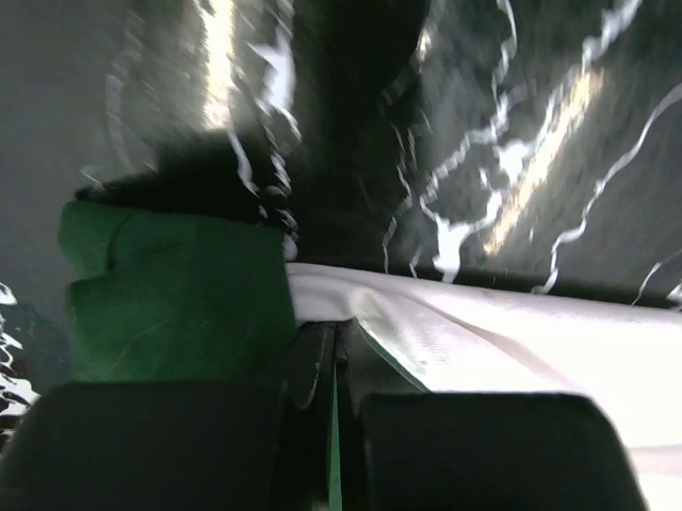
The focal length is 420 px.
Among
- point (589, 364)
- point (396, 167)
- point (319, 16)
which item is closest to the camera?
point (319, 16)

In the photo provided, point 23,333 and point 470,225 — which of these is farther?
point 23,333

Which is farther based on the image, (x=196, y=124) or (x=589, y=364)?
(x=589, y=364)

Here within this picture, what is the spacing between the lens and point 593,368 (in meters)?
0.16

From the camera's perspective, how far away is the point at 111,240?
109 millimetres

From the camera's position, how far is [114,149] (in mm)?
114

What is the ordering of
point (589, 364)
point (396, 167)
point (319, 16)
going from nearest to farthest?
point (319, 16), point (396, 167), point (589, 364)

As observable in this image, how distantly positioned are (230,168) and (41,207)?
2.45 inches

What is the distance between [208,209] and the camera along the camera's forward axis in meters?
0.13

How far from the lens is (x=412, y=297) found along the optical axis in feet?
0.47

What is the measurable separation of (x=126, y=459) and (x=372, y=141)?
97 millimetres

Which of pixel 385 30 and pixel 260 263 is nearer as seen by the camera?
pixel 385 30

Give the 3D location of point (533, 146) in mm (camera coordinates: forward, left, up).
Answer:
(112, -52, 31)

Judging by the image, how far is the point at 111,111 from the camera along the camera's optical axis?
106 mm

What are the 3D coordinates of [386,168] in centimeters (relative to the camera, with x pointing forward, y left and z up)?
(11.7, -1.2, 2.6)

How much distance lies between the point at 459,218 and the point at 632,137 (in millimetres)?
50

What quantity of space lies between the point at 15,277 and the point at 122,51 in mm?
97

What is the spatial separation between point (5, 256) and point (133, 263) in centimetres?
7.0

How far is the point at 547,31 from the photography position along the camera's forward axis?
9.4 centimetres

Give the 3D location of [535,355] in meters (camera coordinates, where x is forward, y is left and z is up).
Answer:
(0.157, -0.073, -0.036)

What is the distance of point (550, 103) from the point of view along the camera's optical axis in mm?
104

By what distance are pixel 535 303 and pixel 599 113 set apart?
66mm

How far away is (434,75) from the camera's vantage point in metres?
0.10
